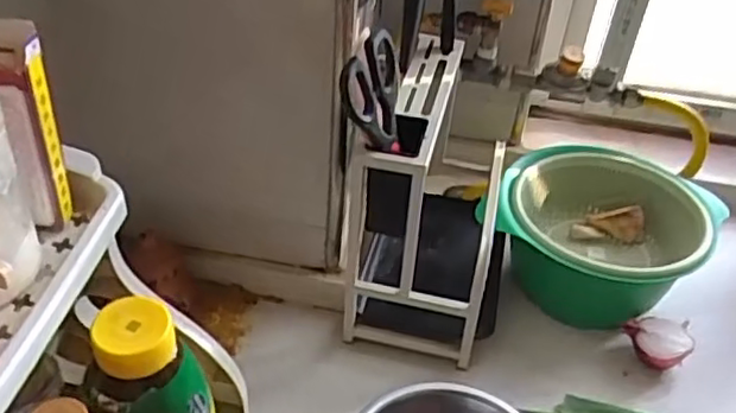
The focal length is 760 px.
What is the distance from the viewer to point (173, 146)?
85.4 cm

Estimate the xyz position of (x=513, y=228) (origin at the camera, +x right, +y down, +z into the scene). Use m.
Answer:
(0.153, 0.023, 0.798)

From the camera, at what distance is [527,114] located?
3.653ft

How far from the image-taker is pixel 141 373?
502 millimetres

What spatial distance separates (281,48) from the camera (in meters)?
0.787

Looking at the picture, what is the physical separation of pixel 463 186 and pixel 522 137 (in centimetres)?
13.0

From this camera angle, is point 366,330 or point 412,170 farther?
point 366,330

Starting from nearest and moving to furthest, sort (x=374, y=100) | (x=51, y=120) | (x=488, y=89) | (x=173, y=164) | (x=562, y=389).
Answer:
(x=51, y=120)
(x=374, y=100)
(x=562, y=389)
(x=173, y=164)
(x=488, y=89)

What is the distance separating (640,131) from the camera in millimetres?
1107

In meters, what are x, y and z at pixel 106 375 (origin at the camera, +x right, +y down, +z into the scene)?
(-0.175, 0.113, 0.506)

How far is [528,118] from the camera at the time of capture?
111.2cm

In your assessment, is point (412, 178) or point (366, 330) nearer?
point (412, 178)

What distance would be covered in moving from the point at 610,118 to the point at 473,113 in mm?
246

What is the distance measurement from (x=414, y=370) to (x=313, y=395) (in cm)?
11.2

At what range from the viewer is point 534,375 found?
0.787 m

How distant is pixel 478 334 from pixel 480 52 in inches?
13.86

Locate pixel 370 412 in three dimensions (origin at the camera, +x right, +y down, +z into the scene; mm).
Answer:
(3, 186, 684)

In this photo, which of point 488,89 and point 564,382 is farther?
point 488,89

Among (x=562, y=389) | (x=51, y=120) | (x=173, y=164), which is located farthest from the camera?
(x=173, y=164)

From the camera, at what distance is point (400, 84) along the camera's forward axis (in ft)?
2.540

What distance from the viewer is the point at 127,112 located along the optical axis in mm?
816

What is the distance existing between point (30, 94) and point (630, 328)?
0.637m

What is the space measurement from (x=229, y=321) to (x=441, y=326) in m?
0.230
